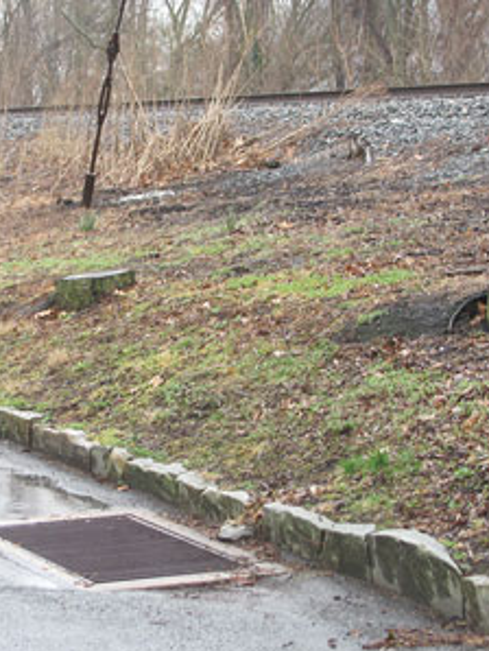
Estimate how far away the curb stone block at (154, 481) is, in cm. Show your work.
Edge pixels: (123, 470), (176, 484)
Actual span ≈ 32.2 cm
Span in pixels = √((176 - 123)² + (484 - 470)²) = 55 px
Focal length ≈ 1270 px
Depth = focal length · actual span / span in pixels = 1270 · 32.2 / 55 = 743.5 cm
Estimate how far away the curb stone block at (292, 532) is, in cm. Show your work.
Edge pixels: (262, 521), (323, 540)
Actual span ≈ 31.2 cm
Span in pixels = √((323 - 262)² + (540 - 521)²) = 64 px
Depth = focal length · actual span / span in pixels = 1270 · 31.2 / 64 = 619.1 cm
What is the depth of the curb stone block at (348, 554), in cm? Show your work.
Edge pixels: (348, 523), (348, 576)
Actual span ≈ 24.2 cm
Span in pixels = 576 - 523 = 53 px
Depth = focal length · actual span / span in pixels = 1270 · 24.2 / 53 = 579.9 cm
